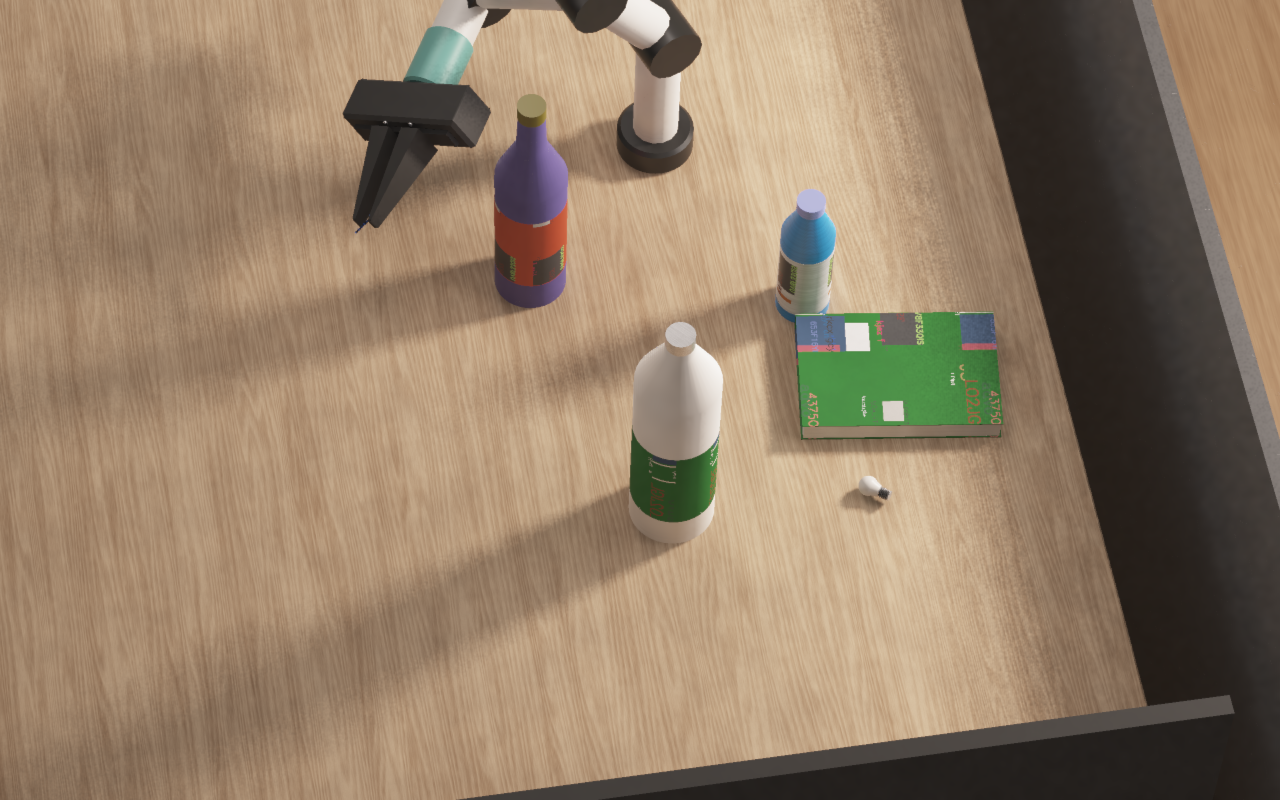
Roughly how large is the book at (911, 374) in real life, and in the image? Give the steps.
Actual span ~ 21.0 cm
Opposite edges: (797, 376), (998, 374)
Apparent span = sqrt((998 - 797)**2 + (376 - 374)**2) = 201 px
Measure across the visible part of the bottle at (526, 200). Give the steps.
Actual span ~ 7.5 cm
Opposite edges: (494, 200), (567, 200)
Apparent span = 567 - 494 = 73 px
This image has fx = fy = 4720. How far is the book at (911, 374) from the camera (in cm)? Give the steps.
Depth = focal length * actual span / apparent span = 4720 * 21.0 / 201 = 493.1 cm
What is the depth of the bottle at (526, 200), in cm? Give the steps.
Depth = focal length * actual span / apparent span = 4720 * 7.5 / 73 = 484.9 cm
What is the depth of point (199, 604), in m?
4.772
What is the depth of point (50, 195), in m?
5.054
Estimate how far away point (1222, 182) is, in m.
5.953
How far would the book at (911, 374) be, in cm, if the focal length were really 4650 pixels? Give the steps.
Depth = focal length * actual span / apparent span = 4650 * 21.0 / 201 = 485.8 cm
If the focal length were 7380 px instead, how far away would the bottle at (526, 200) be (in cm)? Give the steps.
Depth = focal length * actual span / apparent span = 7380 * 7.5 / 73 = 758.2 cm
